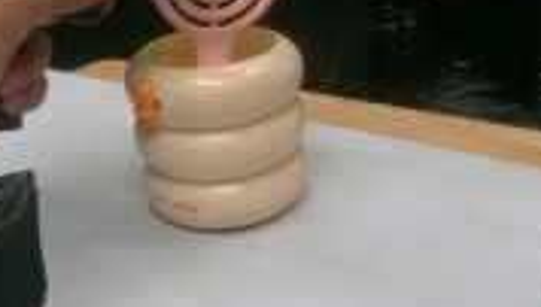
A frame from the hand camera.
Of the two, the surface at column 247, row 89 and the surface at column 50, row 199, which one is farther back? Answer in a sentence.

The surface at column 50, row 199 is deeper.

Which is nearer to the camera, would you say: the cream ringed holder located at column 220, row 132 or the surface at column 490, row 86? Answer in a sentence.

It's the cream ringed holder located at column 220, row 132.

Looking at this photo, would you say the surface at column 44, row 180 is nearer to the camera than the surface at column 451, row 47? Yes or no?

Yes.

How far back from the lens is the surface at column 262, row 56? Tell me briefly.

36.2 cm from the camera.

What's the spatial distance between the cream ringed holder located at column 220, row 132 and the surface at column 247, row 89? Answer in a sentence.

I get 2.8 cm.

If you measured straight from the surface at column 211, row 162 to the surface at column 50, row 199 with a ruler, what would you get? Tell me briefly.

Just about 14.3 cm.

